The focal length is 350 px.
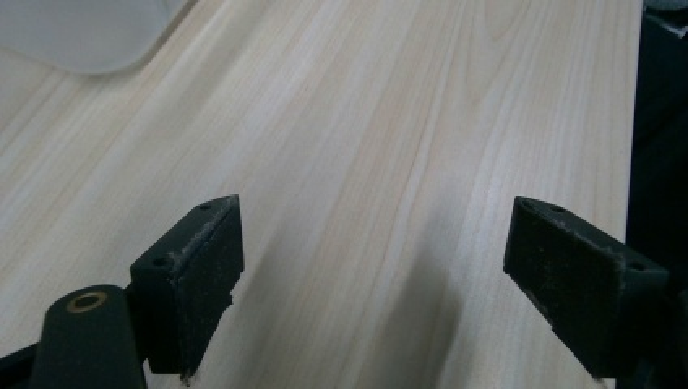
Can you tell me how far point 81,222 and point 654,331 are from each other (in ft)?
0.51

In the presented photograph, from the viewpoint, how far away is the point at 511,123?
147 mm

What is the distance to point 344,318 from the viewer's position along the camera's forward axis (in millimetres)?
114

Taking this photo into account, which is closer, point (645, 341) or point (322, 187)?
point (645, 341)

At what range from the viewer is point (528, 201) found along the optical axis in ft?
0.29

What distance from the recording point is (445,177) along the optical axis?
5.33 inches

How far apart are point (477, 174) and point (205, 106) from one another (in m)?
0.11

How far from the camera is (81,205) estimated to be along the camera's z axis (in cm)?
11.9

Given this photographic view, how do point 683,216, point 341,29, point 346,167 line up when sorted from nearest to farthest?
point 346,167, point 341,29, point 683,216

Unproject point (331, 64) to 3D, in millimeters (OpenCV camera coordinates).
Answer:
(-5, -56, 149)

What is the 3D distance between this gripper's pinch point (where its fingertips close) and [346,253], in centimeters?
1.8

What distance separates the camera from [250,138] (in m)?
0.13

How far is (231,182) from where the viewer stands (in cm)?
12.7

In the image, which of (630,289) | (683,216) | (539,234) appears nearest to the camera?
(630,289)

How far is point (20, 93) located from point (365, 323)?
15.3 centimetres

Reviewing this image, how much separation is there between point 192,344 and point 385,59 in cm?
13.2

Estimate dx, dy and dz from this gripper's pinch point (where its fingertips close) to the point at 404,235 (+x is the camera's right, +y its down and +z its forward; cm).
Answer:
(1.2, 0.7, 1.2)

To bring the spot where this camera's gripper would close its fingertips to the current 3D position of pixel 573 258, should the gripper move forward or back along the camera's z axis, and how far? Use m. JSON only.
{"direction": "back", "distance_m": 0.039}

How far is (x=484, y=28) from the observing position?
0.16 m

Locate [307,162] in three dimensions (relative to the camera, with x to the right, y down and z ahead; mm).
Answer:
(-14, -12, 132)

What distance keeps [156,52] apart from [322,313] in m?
0.12

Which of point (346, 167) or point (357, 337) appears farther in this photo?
point (346, 167)

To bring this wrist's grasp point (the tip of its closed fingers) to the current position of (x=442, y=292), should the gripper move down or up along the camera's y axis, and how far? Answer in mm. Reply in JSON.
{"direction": "down", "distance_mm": 26}

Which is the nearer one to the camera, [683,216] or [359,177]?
[359,177]

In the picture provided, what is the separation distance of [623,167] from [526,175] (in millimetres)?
43

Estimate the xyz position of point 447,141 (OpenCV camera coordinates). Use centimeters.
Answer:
(4.1, -2.1, 14.1)

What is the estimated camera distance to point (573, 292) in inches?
2.95
